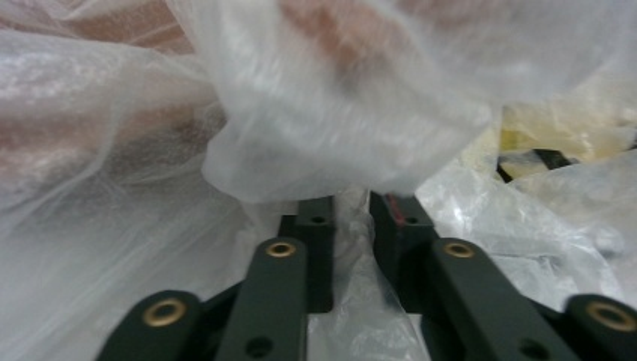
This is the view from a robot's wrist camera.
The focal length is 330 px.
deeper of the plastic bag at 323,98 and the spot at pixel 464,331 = The plastic bag at 323,98
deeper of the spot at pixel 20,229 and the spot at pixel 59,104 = The spot at pixel 59,104
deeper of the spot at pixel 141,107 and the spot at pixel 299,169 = The spot at pixel 141,107
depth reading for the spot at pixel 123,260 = 13.1 cm
